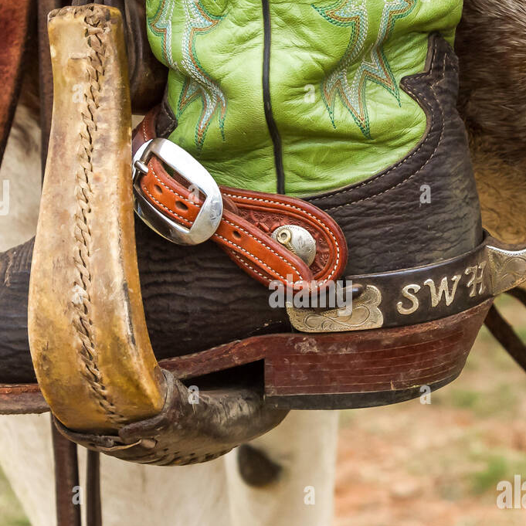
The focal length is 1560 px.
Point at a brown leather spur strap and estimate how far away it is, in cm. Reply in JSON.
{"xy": [249, 225], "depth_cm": 69.5}
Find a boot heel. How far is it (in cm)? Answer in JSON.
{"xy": [370, 364], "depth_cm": 71.8}
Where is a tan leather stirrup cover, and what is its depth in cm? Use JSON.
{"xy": [89, 237], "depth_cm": 67.0}
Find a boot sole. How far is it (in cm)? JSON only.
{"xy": [284, 370], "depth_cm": 72.0}
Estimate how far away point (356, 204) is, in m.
0.703
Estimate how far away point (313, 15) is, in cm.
68.0
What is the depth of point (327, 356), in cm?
71.5
